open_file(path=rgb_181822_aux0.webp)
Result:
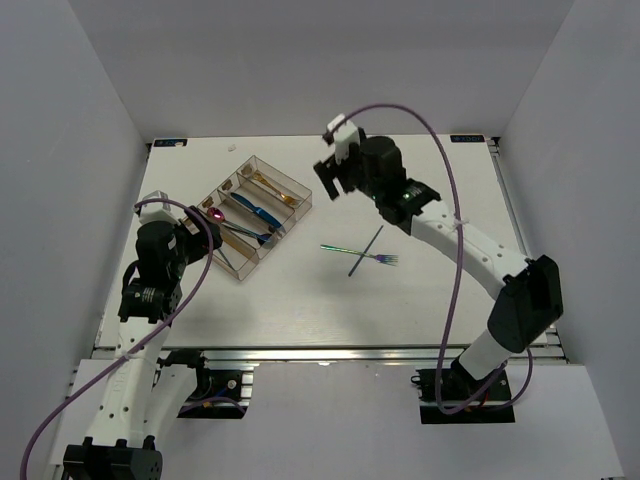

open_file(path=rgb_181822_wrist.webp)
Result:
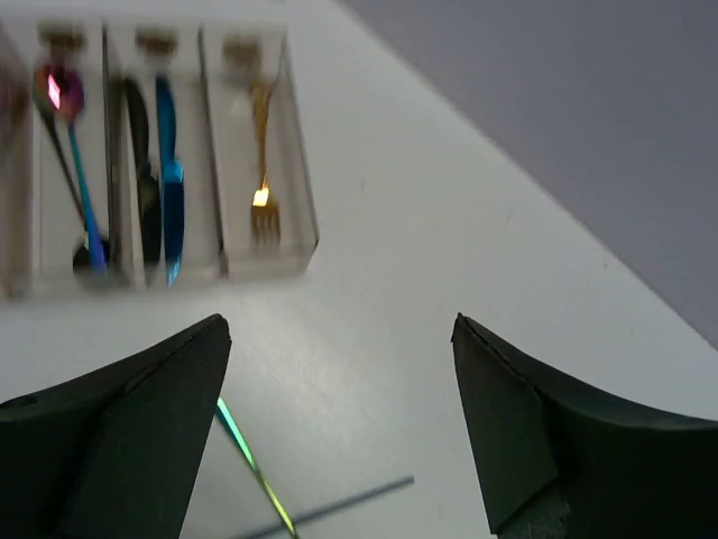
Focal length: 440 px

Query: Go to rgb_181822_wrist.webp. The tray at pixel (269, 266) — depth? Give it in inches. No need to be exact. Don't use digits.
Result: Seventeen inches.
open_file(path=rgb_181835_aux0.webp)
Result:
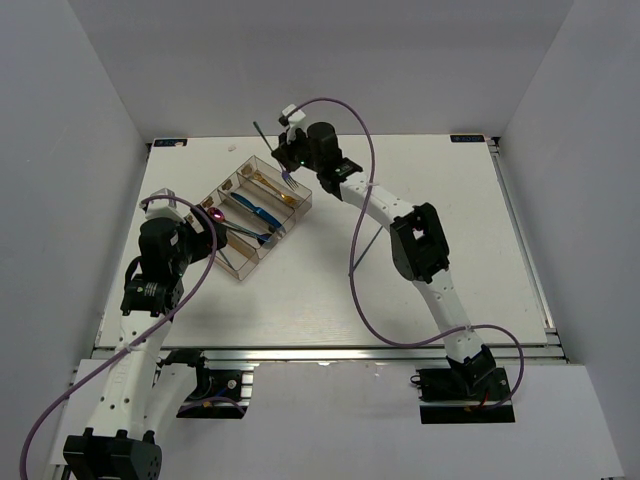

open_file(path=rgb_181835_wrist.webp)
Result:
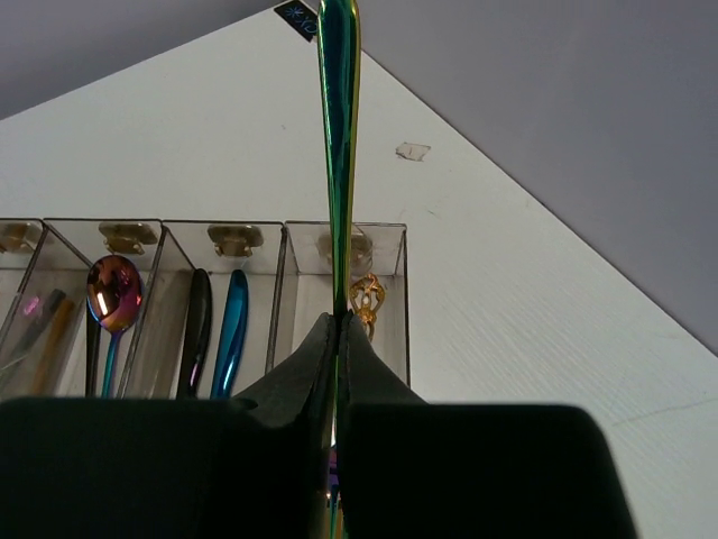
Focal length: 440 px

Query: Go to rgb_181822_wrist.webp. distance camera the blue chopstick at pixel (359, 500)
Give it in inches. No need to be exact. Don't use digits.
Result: Fifteen inches.
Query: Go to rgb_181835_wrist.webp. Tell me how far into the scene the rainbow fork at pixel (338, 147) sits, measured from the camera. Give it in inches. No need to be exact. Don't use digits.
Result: Five inches.
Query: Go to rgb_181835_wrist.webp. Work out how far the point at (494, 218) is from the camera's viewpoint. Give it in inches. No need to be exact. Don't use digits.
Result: Fifteen inches.
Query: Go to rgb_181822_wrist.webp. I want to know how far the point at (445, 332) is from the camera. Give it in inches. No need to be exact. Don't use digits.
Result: Eighteen inches.
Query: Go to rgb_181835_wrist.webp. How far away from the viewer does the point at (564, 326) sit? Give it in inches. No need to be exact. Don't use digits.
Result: Thirteen inches.
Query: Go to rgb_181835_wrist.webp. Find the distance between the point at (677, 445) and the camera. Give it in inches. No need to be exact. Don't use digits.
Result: Eleven inches.
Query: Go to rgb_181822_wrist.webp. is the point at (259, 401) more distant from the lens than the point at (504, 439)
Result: Yes.
